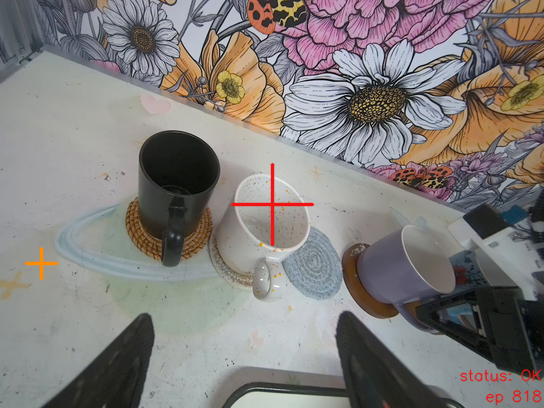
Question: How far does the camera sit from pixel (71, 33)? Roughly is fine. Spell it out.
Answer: thirty-six centimetres

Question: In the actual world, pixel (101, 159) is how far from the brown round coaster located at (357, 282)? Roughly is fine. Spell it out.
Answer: forty-one centimetres

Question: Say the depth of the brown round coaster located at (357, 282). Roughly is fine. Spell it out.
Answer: thirty-seven centimetres

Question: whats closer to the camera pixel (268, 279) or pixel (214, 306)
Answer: pixel (268, 279)

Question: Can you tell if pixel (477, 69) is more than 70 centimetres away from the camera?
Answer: no

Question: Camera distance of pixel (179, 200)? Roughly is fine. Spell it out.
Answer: twenty-one centimetres

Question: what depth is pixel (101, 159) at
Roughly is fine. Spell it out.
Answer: twenty-nine centimetres

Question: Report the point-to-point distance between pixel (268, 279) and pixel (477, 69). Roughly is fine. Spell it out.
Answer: fifty-one centimetres

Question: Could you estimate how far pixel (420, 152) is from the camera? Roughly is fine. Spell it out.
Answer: fifty-eight centimetres

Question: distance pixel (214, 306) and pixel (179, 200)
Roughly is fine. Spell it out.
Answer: thirteen centimetres

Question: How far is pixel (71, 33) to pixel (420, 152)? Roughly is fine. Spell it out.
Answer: seventy-five centimetres

